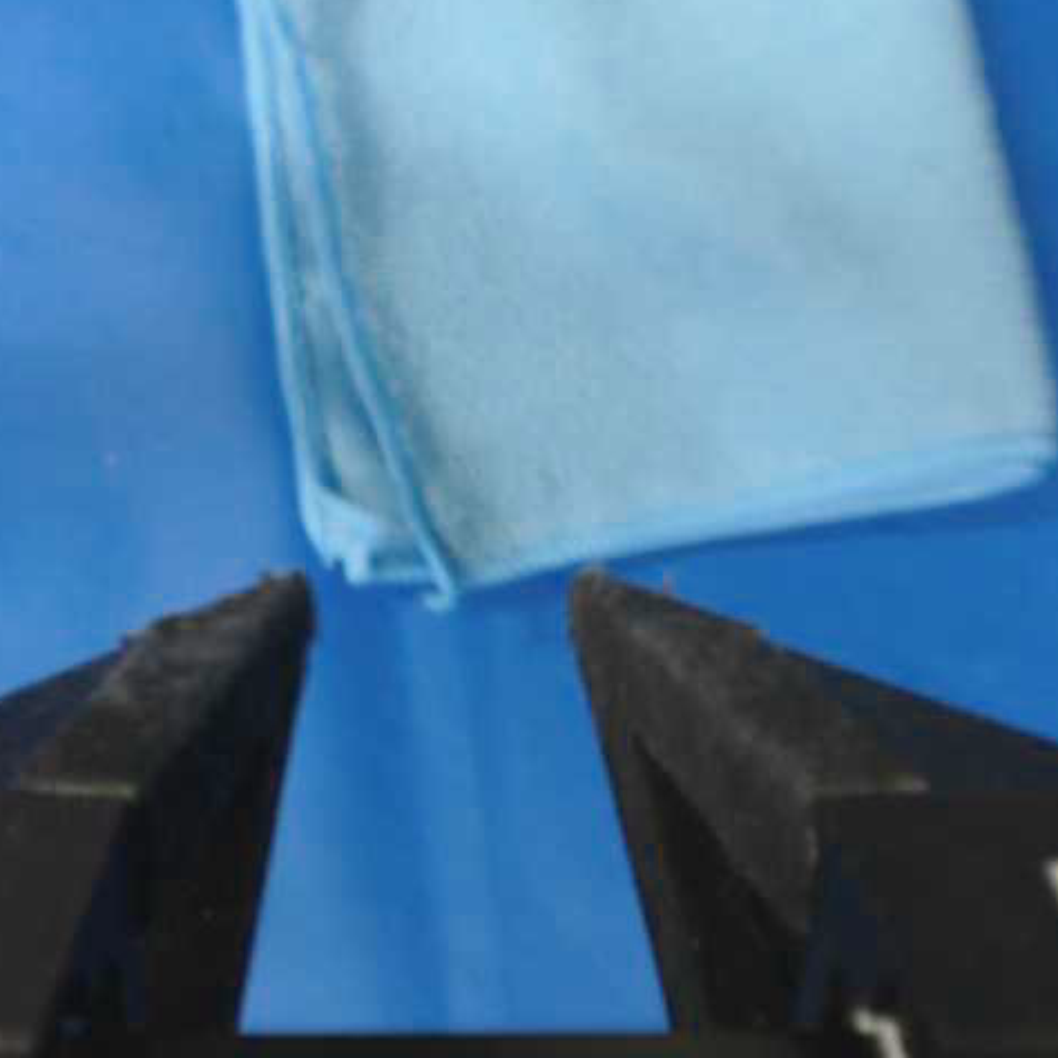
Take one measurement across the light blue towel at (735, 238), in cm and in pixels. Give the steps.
Physical size: about 14.8 cm
Opposite edges: (273, 301), (1009, 202)
Size in the image = sqrt((1009 - 273)^2 + (301 - 202)^2) = 743 px
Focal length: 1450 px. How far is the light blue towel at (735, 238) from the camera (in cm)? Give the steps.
Distance = focal length * physical size / size in the image = 1450 * 14.8 / 743 = 28.9 cm
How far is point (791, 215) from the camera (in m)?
0.288
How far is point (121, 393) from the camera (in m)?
0.303
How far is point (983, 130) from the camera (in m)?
0.288
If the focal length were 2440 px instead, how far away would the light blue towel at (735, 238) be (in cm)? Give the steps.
Distance = focal length * physical size / size in the image = 2440 * 14.8 / 743 = 48.6 cm
